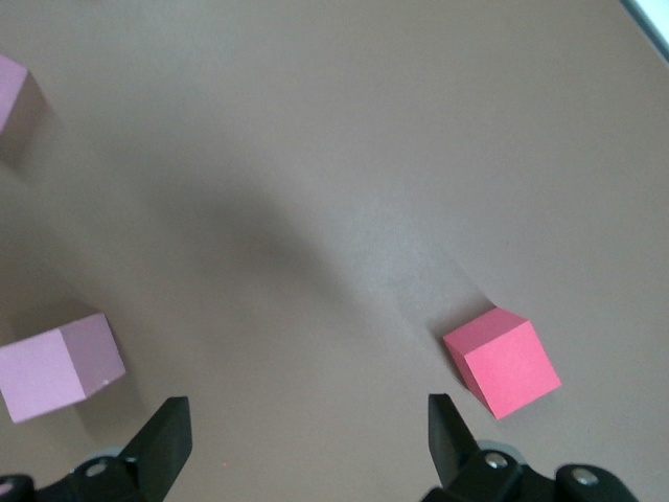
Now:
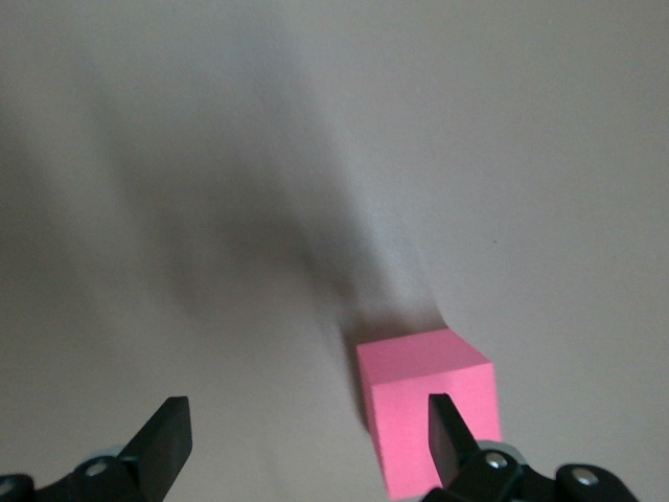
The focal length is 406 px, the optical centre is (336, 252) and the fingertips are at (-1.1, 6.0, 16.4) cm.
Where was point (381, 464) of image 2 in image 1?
[484, 401]
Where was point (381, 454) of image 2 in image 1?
[482, 394]
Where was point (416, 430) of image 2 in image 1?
[497, 373]
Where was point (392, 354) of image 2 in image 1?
[467, 334]
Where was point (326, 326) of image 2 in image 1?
[419, 331]
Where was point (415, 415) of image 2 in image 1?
[494, 365]
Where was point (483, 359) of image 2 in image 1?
[523, 319]
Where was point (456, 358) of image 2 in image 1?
[507, 324]
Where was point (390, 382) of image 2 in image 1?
[473, 350]
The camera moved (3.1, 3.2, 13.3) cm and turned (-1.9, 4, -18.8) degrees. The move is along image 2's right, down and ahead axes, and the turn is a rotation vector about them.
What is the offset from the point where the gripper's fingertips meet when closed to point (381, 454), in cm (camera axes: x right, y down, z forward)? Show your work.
Same point in image 1: (482, 394)
Lens distortion: small
With the camera's turn undone = (482, 394) rotated by (1.9, -4, 18.8) degrees = (400, 410)
Shift in y = 410 - 454 = -44 px
Pixels from centre = 410 - 252 = 158 px
Depth = (focal length * move down - pixels from centre * move ahead) / shift = (406 * 3.2 - 158 * 13.3) / (-44) = (1299.2 - 2101.4) / (-44) = -802.2 / (-44) = 18.2 cm
Right of the camera = (x - centre x) * depth / focal length = (381 - 336) * 18.2 / 406 = 2.0 cm
Down from the camera = (y - centre y) * depth / focal length = (454 - 252) * 18.2 / 406 = 9.1 cm
Offset = (right, down, depth) - fingertips = (2.0, 9.1, 18.2) - (-1.1, 6.0, 16.4) = (3.1, 3.1, 1.8) cm
Would the fingertips close on that exact spot? no
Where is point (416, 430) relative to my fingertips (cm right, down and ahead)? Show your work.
Same point in image 1: (497, 373)
Lens distortion: small
With the camera's turn undone = (497, 373) rotated by (1.9, -4, 18.8) degrees = (421, 396)
Shift in y = 396 - 430 = -34 px
Pixels from centre = 396 - 252 = 144 px
Depth = (focal length * move down - pixels from centre * move ahead) / shift = (406 * 3.2 - 144 * 13.3) / (-34) = (1299.2 - 1915.2) / (-34) = -616 / (-34) = 18.1 cm
Right of the camera = (x - centre x) * depth / focal length = (416 - 336) * 18.1 / 406 = 3.6 cm
Down from the camera = (y - centre y) * depth / focal length = (430 - 252) * 18.1 / 406 = 7.9 cm
Offset = (right, down, depth) - fingertips = (3.6, 7.9, 18.1) - (-1.1, 6.0, 16.4) = (4.7, 1.9, 1.7) cm
Would the fingertips close on that exact spot? no
